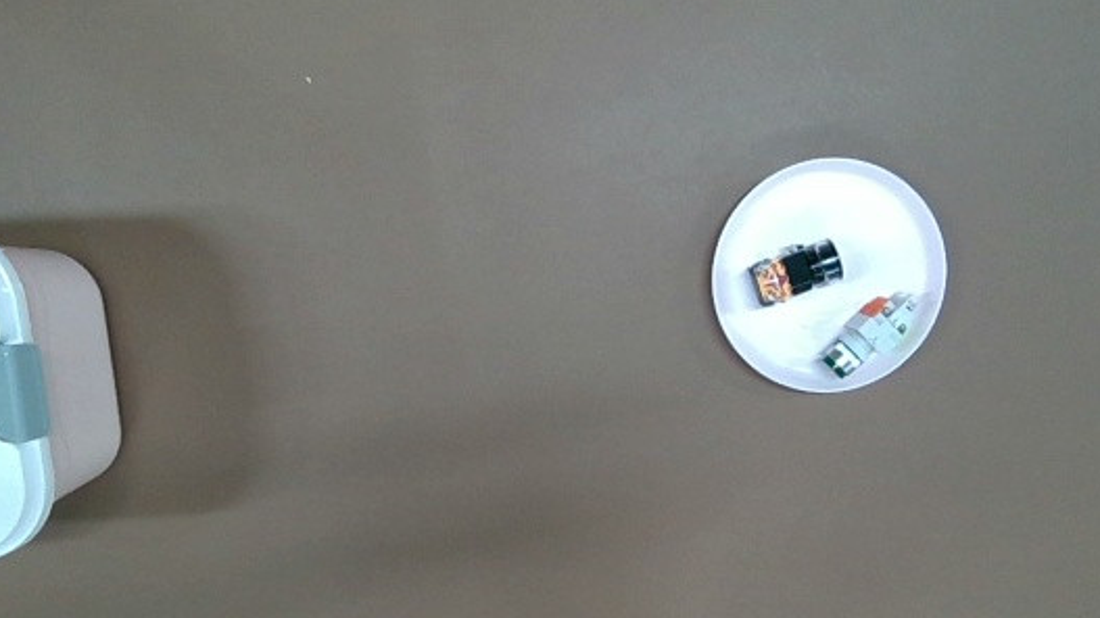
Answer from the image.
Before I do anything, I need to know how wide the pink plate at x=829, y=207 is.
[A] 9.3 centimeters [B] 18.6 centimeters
B
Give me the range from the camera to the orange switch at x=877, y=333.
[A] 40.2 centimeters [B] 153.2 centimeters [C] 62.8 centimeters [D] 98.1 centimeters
C
